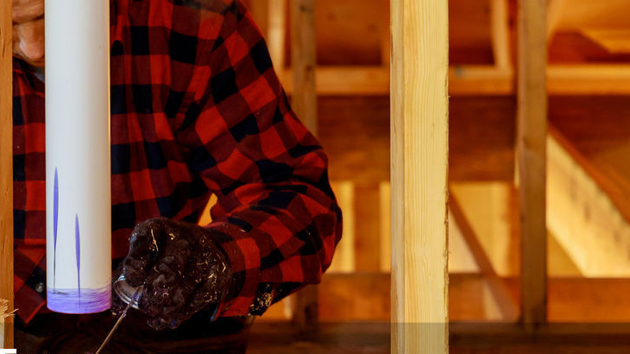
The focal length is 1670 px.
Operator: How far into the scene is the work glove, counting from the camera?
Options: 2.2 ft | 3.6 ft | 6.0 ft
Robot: 6.0 ft
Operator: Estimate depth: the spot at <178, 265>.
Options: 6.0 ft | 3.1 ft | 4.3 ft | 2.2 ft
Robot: 6.0 ft
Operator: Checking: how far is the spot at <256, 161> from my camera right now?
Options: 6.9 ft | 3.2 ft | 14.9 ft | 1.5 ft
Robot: 6.9 ft
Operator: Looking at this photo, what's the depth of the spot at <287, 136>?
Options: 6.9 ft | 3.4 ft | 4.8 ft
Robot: 6.9 ft
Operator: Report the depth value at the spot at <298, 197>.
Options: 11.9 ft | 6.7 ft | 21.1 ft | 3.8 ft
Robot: 6.7 ft
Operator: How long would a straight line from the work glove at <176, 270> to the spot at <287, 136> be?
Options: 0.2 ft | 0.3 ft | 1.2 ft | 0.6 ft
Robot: 1.2 ft
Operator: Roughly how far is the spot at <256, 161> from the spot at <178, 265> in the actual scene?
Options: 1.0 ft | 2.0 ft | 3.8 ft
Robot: 1.0 ft
